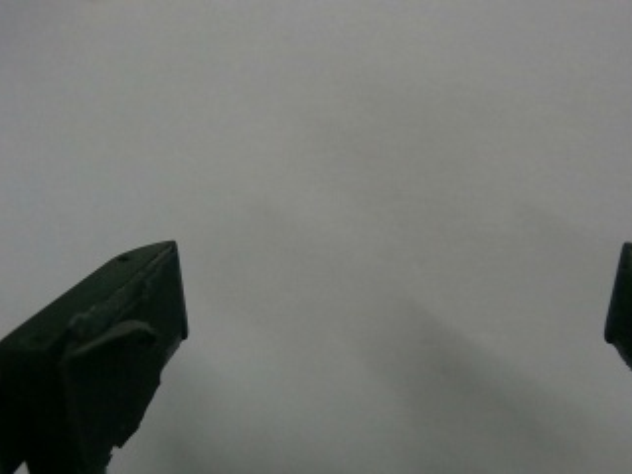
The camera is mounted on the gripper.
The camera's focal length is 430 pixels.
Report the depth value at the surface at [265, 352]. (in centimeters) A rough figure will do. 15 centimeters
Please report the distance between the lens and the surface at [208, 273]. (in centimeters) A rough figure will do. 16 centimeters
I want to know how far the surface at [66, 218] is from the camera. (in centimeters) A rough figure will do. 18 centimeters
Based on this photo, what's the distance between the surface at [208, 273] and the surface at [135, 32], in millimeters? 134 millimeters
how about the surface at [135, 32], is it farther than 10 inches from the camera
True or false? False
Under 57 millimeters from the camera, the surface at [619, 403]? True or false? False
